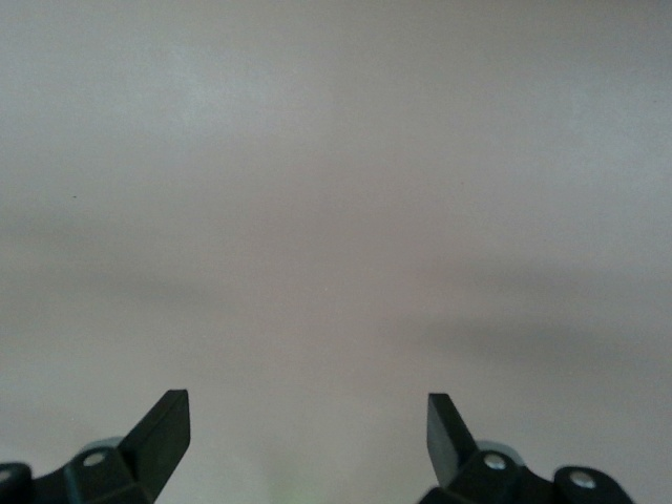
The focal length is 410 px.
Of the point at (273, 24) and the table at pixel (307, 435), which sits deeper in the scene? Answer: the table at pixel (307, 435)
How much is the distance from the point at (207, 194) to the table at pixel (307, 435)? Answer: approximately 38.3 centimetres
For this photo, is the point at (350, 154) or the point at (293, 396) closer to the camera? Answer: the point at (350, 154)
how far is it the point at (293, 396) to the point at (273, 24) Answer: approximately 50.1 centimetres
So how far is the point at (350, 154) from the point at (305, 338)? Answer: approximately 26.1 centimetres
Which object has the greater depth, the point at (305, 338) or the point at (520, 56)? Answer: the point at (305, 338)
